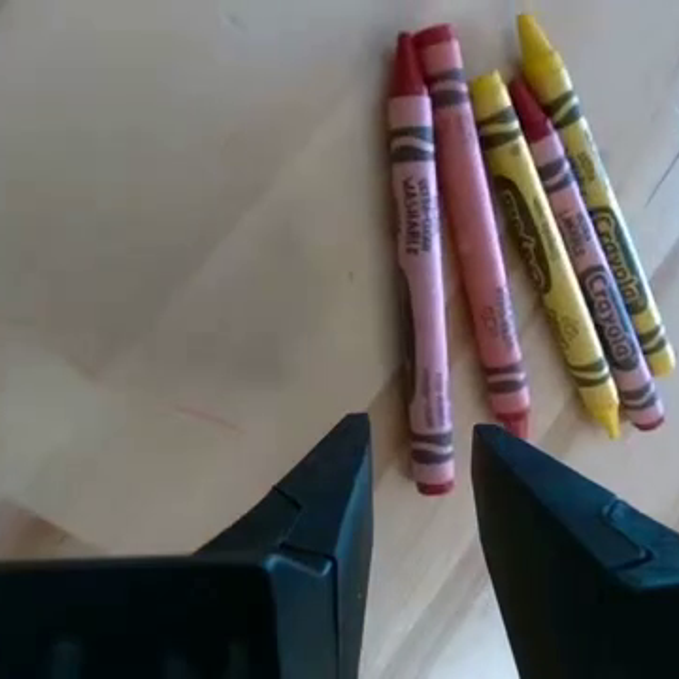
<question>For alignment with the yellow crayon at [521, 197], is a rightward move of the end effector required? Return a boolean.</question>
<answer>true</answer>
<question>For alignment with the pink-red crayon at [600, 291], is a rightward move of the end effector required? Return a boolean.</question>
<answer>true</answer>
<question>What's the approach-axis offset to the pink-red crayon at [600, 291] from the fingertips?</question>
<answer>Approximately 4.0 cm.</answer>
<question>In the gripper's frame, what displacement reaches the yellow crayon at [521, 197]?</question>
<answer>1.9 cm to the right, 3.9 cm up, 3.6 cm forward.</answer>
